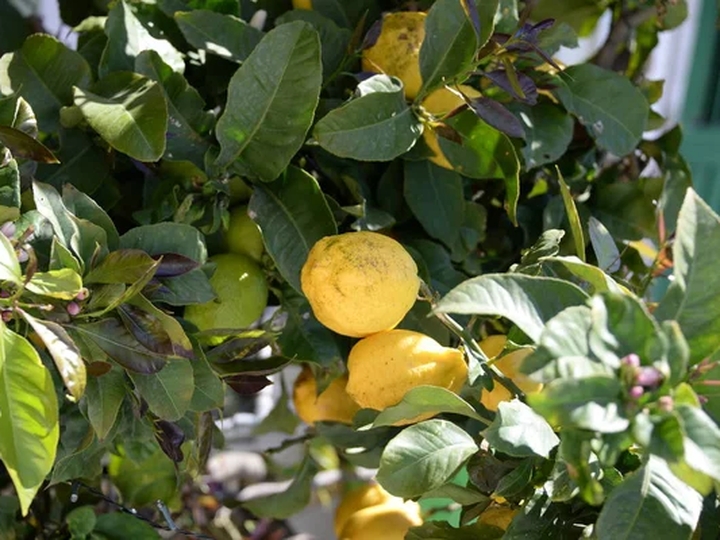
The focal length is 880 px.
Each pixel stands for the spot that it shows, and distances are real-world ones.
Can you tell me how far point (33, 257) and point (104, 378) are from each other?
0.42 feet

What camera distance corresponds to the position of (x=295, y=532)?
4.30ft

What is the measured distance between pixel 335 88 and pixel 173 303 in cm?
25

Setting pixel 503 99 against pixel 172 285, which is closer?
pixel 172 285

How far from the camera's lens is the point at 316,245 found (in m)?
0.64

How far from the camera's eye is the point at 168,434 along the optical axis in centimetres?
65

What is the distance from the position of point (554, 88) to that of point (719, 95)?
156 centimetres

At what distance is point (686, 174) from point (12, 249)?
64cm

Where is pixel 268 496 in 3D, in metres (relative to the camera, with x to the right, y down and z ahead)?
(-0.10, 0.24, 0.92)

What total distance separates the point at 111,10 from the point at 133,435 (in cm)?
33

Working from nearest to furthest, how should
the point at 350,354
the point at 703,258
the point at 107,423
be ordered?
the point at 703,258 < the point at 107,423 < the point at 350,354

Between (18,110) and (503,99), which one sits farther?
(503,99)

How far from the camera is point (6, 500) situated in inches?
32.3

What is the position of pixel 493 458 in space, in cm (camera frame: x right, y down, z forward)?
(9, 13, 59)

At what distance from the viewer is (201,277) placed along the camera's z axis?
0.60 meters

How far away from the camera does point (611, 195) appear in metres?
0.83

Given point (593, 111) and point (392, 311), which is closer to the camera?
point (392, 311)

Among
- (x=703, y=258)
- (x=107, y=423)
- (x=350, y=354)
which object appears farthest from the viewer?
(x=350, y=354)

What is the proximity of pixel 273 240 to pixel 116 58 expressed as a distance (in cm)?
19

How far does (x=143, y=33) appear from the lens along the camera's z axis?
0.70m

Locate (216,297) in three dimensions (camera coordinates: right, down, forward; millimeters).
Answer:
(-103, 20, 630)

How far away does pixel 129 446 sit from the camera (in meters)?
0.74

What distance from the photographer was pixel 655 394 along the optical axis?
1.42ft
